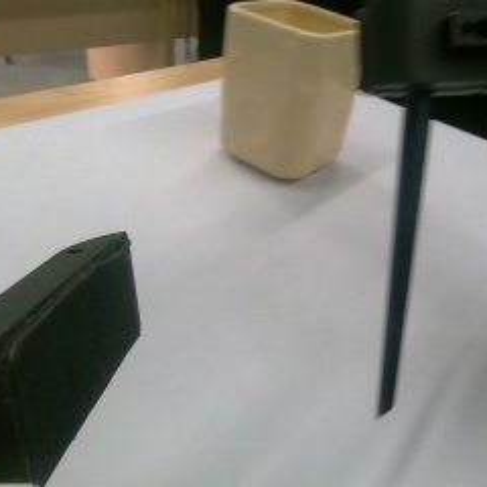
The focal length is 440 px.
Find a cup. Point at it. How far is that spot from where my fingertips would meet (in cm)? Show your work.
Where the fingertips would meet: pixel (347, 251), depth ≈ 11.2 cm
Cup: pixel (291, 43), depth ≈ 27.8 cm
Ahead = object depth − fingertip depth = 27.8 − 11.2 = 16.6 cm
Right of the fingertips ≈ -2.1 cm
Down from the fingertips ≈ -12.9 cm
Total distance = √(ahead² + right² + down²) = √(16.6² + (-2.1)² + (-12.9)²) = 21.1 cm
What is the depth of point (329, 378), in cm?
21.1
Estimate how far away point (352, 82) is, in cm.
32.6
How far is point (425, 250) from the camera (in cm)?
30.7
